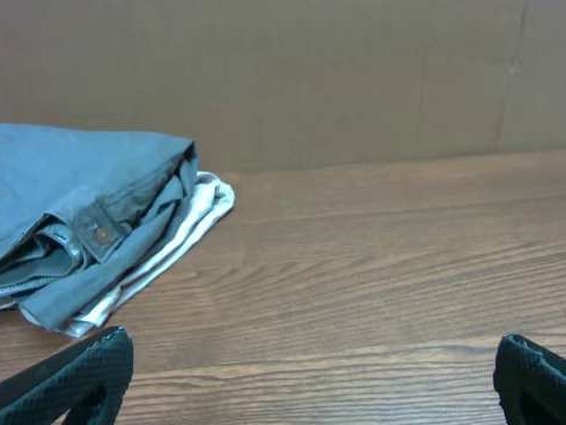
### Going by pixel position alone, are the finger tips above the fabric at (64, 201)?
no

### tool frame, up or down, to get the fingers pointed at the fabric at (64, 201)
down

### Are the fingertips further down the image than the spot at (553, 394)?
no

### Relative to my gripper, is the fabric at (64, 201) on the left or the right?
left

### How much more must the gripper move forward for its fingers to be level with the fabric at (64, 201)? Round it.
approx. 0.21 meters

